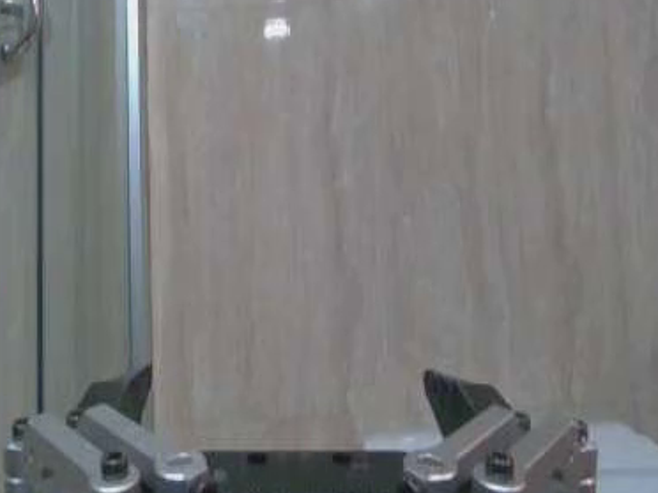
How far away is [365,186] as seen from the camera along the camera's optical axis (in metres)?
1.091

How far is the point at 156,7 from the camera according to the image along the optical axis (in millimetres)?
1075

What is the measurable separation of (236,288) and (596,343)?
0.657 meters

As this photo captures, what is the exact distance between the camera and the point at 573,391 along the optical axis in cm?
108.7

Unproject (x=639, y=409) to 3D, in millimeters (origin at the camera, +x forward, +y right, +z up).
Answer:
(1087, 541, -214)

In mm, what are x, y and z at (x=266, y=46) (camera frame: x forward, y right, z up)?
(1086, -126, 288)

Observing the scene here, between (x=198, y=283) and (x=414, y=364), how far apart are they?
0.412 m

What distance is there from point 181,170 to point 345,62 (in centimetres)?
35.0

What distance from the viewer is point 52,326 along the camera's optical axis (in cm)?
68.9

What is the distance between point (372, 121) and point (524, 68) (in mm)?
299

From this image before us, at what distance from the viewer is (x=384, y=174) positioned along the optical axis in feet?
3.593

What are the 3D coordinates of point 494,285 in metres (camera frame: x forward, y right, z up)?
(1.098, 0.297, -0.053)

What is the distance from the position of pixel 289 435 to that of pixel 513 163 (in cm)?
56.3

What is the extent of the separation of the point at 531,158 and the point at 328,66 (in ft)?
1.319

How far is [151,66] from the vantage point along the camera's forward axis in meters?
1.068

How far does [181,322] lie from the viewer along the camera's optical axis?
1.040m

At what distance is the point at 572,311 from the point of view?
43.25 inches

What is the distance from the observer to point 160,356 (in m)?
1.028
